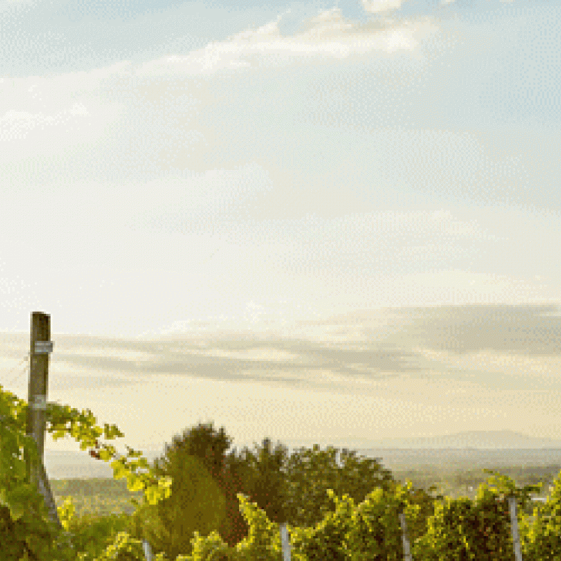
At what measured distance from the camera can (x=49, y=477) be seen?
7632mm

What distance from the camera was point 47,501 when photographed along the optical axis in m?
7.04

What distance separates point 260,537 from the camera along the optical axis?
54.8ft

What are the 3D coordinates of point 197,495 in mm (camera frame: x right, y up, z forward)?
(-2584, -6664, 37876)

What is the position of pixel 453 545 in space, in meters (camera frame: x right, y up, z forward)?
(2.50, -3.81, 17.58)

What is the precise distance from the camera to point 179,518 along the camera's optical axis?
117ft

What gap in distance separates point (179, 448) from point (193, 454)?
1.72 feet

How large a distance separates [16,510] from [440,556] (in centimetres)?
1184

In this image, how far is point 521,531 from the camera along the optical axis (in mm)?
17910

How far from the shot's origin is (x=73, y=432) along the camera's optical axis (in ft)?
25.3

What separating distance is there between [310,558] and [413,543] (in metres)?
1.50

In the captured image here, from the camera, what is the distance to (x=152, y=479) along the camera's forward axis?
774 centimetres

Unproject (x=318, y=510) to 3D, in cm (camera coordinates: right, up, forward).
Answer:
(136, -805, 4281)

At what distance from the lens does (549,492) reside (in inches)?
712

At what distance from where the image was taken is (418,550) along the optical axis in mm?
17286
